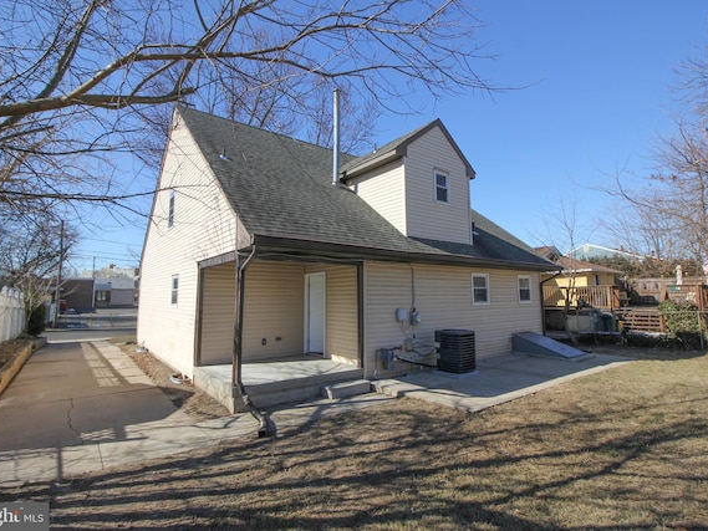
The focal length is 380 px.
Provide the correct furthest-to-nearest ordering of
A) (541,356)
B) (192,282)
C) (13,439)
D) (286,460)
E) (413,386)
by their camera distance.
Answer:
(541,356) → (192,282) → (413,386) → (13,439) → (286,460)

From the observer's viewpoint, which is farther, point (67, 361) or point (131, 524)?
point (67, 361)

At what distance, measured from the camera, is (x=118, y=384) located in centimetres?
901

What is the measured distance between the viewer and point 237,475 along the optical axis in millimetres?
4154

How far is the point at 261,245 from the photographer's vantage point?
6.36 m

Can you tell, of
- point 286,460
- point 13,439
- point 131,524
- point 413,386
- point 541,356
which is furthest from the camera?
point 541,356

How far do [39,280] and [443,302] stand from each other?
27.9 m

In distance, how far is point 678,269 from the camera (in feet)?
60.7

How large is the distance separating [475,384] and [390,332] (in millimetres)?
2119

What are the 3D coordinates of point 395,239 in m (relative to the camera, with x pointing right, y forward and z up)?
(1.00, 9.15, 0.63)

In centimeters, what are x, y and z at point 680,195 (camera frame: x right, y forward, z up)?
(607, 693, 130)

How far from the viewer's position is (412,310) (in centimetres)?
901

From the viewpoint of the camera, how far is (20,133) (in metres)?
3.71

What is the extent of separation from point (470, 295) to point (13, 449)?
32.0ft

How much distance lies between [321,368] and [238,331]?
238 centimetres

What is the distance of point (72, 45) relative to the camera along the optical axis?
360cm

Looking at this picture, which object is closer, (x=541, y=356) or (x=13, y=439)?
(x=13, y=439)

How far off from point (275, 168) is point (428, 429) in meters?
7.51

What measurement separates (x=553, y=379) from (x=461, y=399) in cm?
291

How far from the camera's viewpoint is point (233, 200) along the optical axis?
23.9 ft

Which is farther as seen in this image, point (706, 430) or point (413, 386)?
point (413, 386)

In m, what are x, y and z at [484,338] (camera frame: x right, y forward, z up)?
(3.79, 10.90, -2.13)

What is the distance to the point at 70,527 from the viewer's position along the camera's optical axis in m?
3.19
